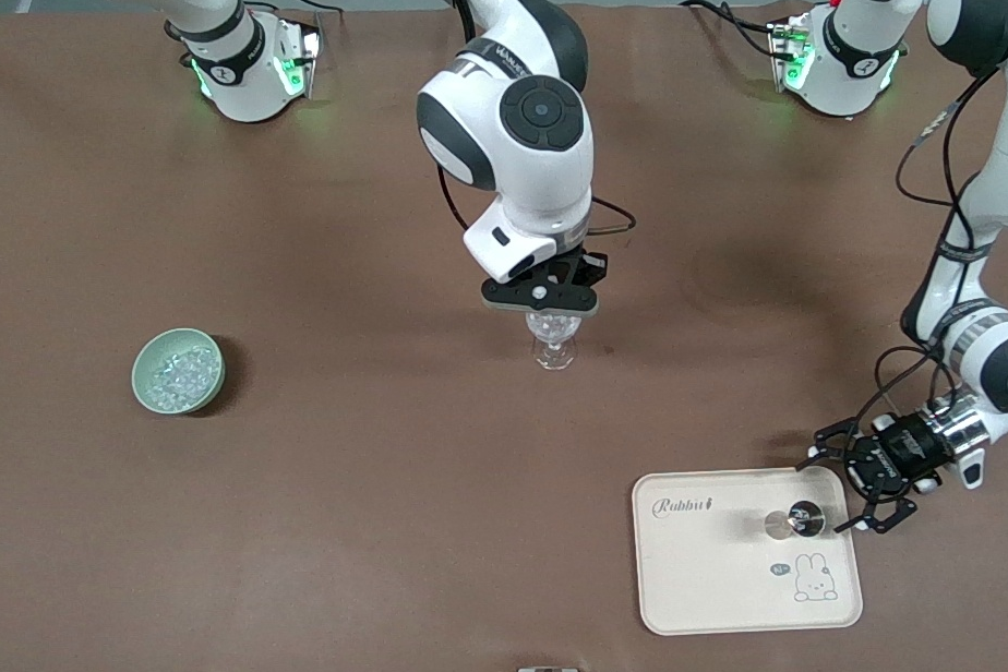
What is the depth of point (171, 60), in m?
1.344
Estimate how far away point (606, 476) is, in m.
1.062
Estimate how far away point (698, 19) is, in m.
1.363
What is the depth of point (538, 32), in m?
0.640
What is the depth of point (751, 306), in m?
1.151
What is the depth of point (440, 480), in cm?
106.4
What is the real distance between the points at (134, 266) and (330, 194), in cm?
34.4
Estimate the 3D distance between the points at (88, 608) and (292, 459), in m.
0.336
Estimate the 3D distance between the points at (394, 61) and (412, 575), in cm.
91.2
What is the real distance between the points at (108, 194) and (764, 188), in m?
1.135
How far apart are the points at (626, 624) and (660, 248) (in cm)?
58.4
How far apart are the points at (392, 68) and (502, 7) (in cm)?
74.4
